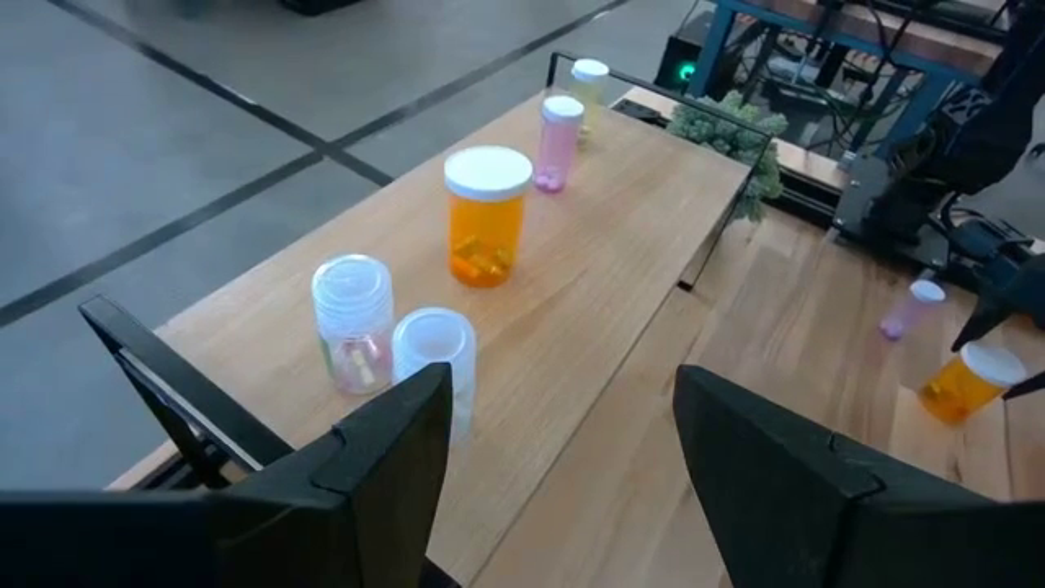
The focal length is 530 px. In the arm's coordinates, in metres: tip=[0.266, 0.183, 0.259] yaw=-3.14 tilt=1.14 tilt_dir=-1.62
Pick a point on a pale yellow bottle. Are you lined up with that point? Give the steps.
Pale yellow bottle: pixel (590, 72)
Where the gripper would land if it went straight down: below the image
Offset right in the image ~ 0.044 m
Offset up in the image ~ 0.337 m
Image right, in the arm's axes = (cos(yaw), sin(yaw)) = (cos(-3.14), sin(-3.14)) = (-1.000, -0.002)
Image up, in the arm's axes = (-sin(yaw), cos(yaw)) = (0.002, -1.000)
Move = offset right * image right + offset up * image up = 0.044 * (-1.000, -0.002) + 0.337 * (0.002, -1.000) = (-0.043, -0.337) m
Target = tip + move = (0.266, 0.183) + (-0.043, -0.337) = (0.223, -0.154) m
Distance to move = sqrt((-0.043)**2 + (-0.337)**2) = 0.340 m
Lined up (within 0.02 m)? 0.340 >= 0.02, so no
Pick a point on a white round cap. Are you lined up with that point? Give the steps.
White round cap: pixel (487, 170)
Where the gripper would land if it went straight down: below the image
Offset right in the image ~ -0.025 m
Offset up in the image ~ 0.175 m
Image right, in the arm's axes = (cos(yaw), sin(yaw)) = (cos(-3.14), sin(-3.14)) = (-1.000, -0.002)
Image up, in the arm's axes = (-sin(yaw), cos(yaw)) = (0.002, -1.000)
Move = offset right * image right + offset up * image up = -0.025 * (-1.000, -0.002) + 0.175 * (0.002, -1.000) = (0.025, -0.175) m
Target = tip + move = (0.266, 0.183) + (0.025, -0.175) = (0.291, 0.008) m
Distance to move = sqrt(0.025**2 + (-0.175)**2) = 0.177 m
Lined up (within 0.02 m)? 0.177 >= 0.02, so no
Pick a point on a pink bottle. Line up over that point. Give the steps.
Pink bottle: pixel (564, 108)
Where the gripper would land if it went straight down: below the image
Offset right in the image ~ 0.020 m
Offset up in the image ~ 0.267 m
Image right, in the arm's axes = (cos(yaw), sin(yaw)) = (cos(-3.14), sin(-3.14)) = (-1.000, -0.002)
Image up, in the arm's axes = (-sin(yaw), cos(yaw)) = (0.002, -1.000)
Move = offset right * image right + offset up * image up = 0.020 * (-1.000, -0.002) + 0.267 * (0.002, -1.000) = (-0.019, -0.267) m
Target = tip + move = (0.266, 0.183) + (-0.019, -0.267) = (0.247, -0.084) m
Distance to move = sqrt((-0.019)**2 + (-0.267)**2) = 0.268 m
Already lined up (within 0.02 m)? 0.268 >= 0.02, so no
